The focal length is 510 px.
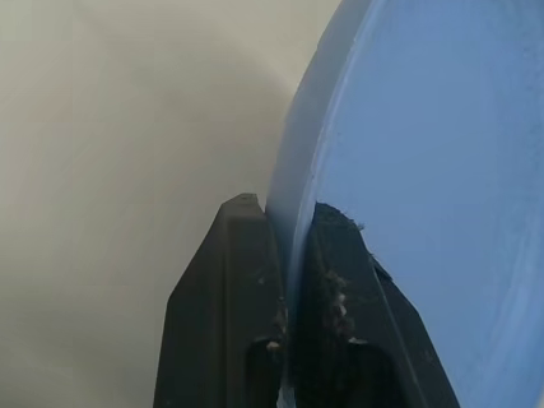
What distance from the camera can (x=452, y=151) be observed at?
0.166 m

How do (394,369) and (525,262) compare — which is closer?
(394,369)

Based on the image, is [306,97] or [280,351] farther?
[306,97]

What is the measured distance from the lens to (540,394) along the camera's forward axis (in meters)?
0.214

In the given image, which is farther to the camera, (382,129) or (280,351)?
(382,129)

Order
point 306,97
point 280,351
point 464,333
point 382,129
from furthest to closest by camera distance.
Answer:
point 464,333 > point 382,129 > point 306,97 > point 280,351

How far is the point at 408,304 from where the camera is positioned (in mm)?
74

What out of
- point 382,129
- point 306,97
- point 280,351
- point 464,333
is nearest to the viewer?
point 280,351

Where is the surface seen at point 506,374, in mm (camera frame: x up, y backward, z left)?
(-67, -206, -92)

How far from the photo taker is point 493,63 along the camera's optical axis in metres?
0.171

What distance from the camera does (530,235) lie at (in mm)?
220

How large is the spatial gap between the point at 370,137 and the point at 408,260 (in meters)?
0.048

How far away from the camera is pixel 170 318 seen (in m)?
0.065

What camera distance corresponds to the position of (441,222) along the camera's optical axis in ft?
0.567

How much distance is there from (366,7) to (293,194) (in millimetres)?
32

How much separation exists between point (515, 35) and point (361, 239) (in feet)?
0.445

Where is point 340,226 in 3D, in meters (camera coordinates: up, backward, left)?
(-0.003, -0.080, -0.011)

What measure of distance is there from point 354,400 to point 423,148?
10.1 centimetres

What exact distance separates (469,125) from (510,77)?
3.1 cm

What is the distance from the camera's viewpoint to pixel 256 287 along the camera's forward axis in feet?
0.223

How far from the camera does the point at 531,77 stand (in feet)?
0.638

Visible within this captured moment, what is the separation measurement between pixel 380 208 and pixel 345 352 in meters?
0.079

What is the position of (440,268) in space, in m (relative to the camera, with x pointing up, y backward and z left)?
(-0.022, -0.179, -0.058)
